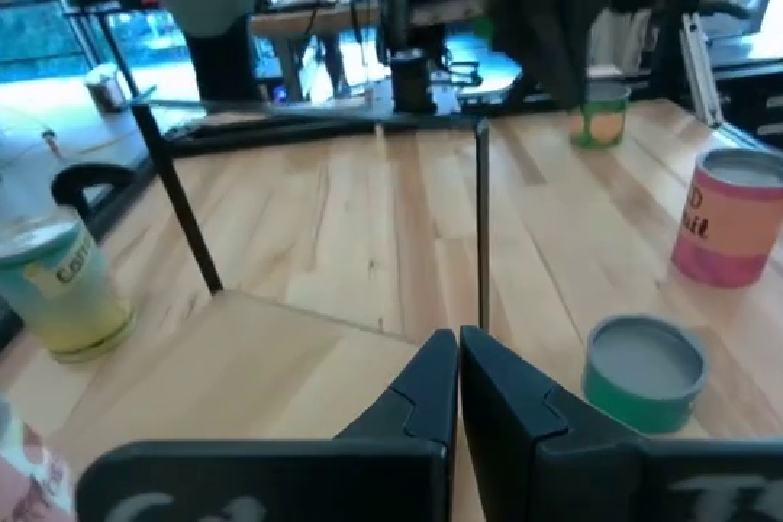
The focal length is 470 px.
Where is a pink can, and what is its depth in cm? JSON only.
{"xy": [5, 473], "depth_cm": 17.7}
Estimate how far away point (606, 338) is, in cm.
28.6
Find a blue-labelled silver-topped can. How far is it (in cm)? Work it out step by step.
Location: (36, 254)
Edges: (14, 220), (101, 352)
Span in the image = √((101 − 14)² + (352 − 220)²) = 158 px
True span ≈ 11.3 cm
Distance from the camera = focal length × true span ÷ span in the image = 470 × 11.3 ÷ 158 = 33.6 cm
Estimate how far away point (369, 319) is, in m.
0.36
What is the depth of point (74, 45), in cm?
381.0
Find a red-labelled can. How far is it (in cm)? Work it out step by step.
Location: (746, 180)
Edges: (718, 286), (754, 150)
Span in the image = √((754 − 718)² + (286 − 150)²) = 141 px
True span ≈ 10.2 cm
Distance from the camera = focal length × true span ÷ span in the image = 470 × 10.2 ÷ 141 = 34.0 cm
